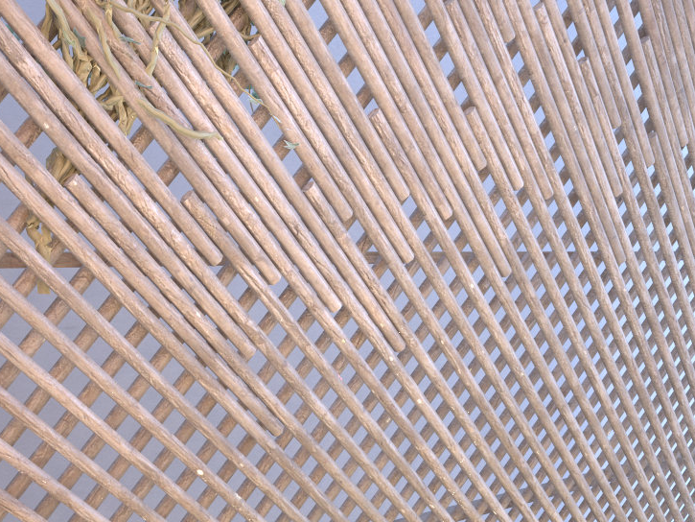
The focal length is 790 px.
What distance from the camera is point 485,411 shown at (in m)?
2.37

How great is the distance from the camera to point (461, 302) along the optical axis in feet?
13.0

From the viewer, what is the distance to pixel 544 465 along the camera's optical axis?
2.58m

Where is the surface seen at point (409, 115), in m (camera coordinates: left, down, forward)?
(-0.14, -0.31, 2.10)

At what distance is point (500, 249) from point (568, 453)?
0.77 metres

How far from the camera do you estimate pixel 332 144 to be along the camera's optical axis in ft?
6.48

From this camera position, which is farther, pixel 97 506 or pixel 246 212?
pixel 246 212

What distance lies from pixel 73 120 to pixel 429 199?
2.98 ft

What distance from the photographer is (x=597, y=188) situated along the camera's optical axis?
2570 millimetres

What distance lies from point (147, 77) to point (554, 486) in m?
1.79

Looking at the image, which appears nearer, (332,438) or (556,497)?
(556,497)

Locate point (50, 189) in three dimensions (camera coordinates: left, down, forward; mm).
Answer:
(543, -124, 1562)

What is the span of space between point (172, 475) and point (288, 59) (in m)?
1.89

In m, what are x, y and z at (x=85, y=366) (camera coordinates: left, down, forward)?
(0.52, 0.19, 1.59)

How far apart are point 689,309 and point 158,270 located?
2.03m

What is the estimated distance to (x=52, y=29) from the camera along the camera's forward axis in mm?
1632

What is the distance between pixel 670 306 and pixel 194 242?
1827 mm

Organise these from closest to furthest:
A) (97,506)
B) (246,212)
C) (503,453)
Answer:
(97,506) < (246,212) < (503,453)

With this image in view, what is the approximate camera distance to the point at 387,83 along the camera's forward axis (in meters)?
2.06

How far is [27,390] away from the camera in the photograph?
2.89 meters

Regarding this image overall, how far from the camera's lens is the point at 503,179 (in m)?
2.32

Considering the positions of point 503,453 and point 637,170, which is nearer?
point 503,453

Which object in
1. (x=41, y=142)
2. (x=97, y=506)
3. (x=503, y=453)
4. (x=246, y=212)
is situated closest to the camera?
(x=97, y=506)
